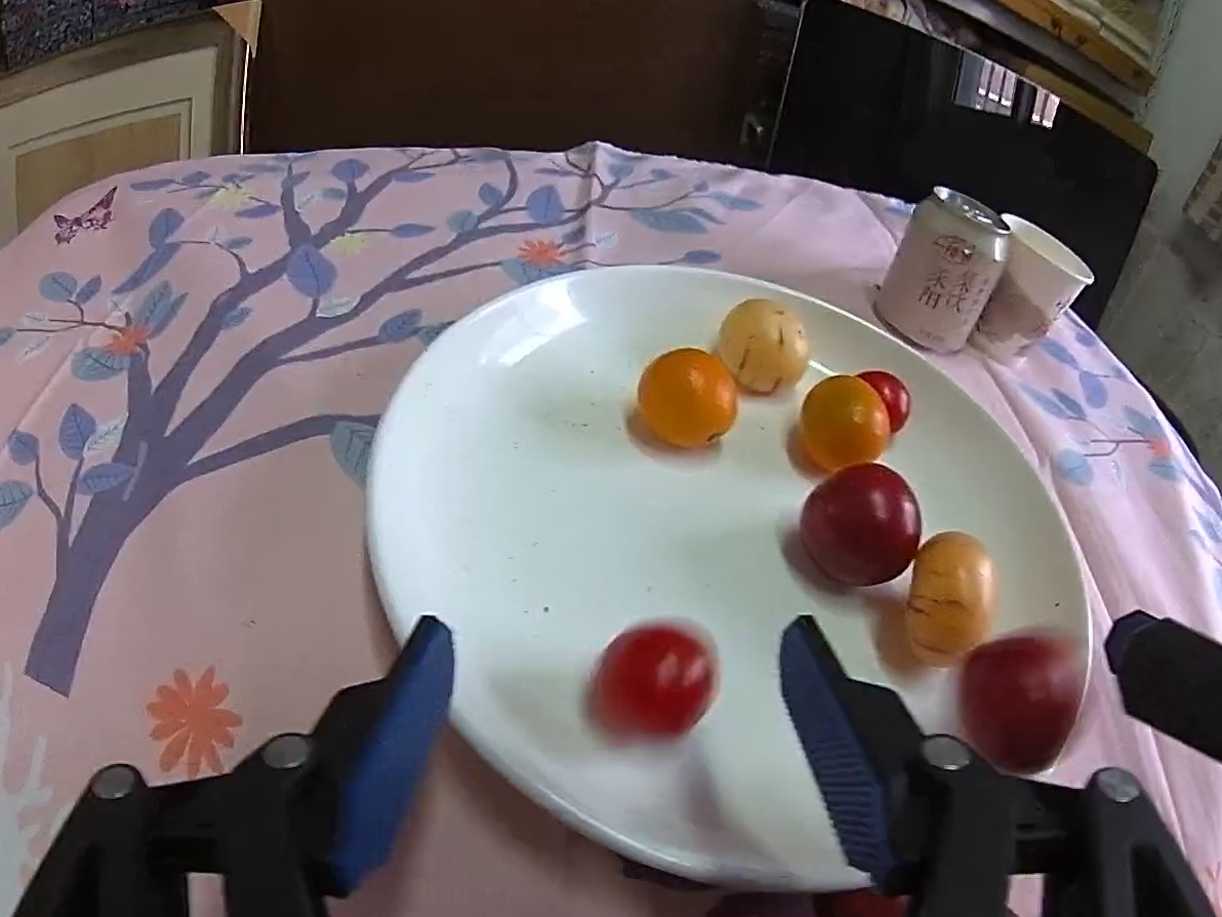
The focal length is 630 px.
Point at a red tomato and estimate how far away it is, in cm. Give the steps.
Pixel: (655, 677)
Edges: (594, 680), (716, 680)
Size in pixels = 716 - 594 = 122 px
True size: about 3.0 cm
Depth = focal length * true size / size in pixels = 630 * 3.0 / 122 = 15.5 cm
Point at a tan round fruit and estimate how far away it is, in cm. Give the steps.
Pixel: (764, 340)
Edges: (735, 307), (793, 384)
Size in pixels = sqrt((793 - 735)^2 + (384 - 307)^2) = 96 px
True size: about 4.1 cm
Depth = focal length * true size / size in pixels = 630 * 4.1 / 96 = 26.9 cm
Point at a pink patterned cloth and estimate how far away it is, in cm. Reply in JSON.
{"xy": [86, 543], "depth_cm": 16.5}
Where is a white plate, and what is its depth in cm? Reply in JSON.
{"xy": [524, 520], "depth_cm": 20.3}
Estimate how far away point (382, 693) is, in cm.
8.8
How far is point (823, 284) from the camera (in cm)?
37.4
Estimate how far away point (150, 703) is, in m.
0.14
